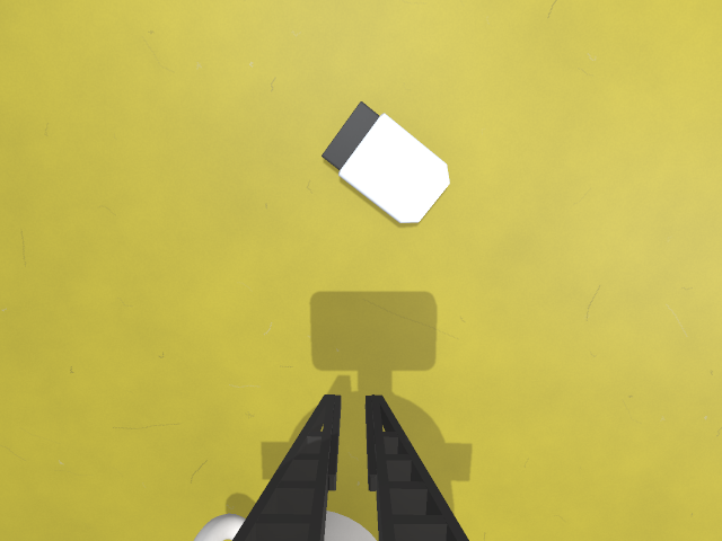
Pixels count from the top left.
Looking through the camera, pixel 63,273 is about 197 millimeters away.
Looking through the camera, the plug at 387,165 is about 176 millimeters away.
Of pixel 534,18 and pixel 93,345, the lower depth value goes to pixel 534,18.
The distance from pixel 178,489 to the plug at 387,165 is 192 millimeters.
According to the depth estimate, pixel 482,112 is 182 millimeters from the camera.
